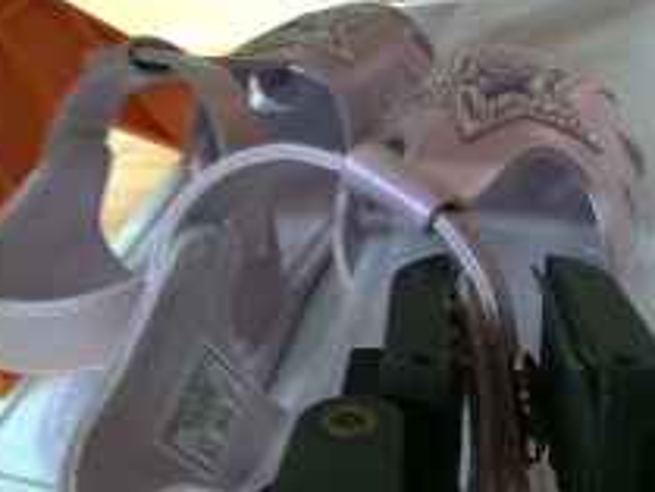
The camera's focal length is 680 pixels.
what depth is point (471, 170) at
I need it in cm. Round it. The estimated depth of point (471, 170) from the camera is 11 cm.
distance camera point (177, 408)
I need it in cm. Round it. The camera sees point (177, 408) at a depth of 13 cm.
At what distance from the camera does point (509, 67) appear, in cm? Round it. The distance between the lens and point (509, 67) is 13 cm.
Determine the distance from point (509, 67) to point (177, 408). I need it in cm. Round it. The distance of point (509, 67) from point (177, 408) is about 9 cm.
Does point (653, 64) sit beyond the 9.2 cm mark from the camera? Yep
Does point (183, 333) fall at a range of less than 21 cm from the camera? Yep
